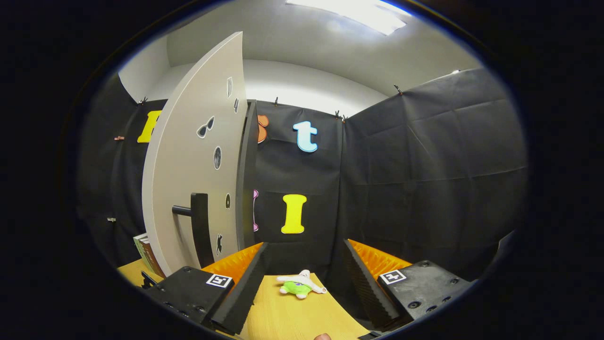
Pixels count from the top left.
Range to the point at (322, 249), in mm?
Looks like 1027 millimetres.
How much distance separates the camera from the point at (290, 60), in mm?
About 1175 millimetres.
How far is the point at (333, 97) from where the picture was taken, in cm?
Approximately 128.7 centimetres.
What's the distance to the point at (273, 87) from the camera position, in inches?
That's 42.2 inches.
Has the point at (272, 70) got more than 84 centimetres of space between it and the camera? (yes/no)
yes
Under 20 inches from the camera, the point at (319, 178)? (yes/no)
no
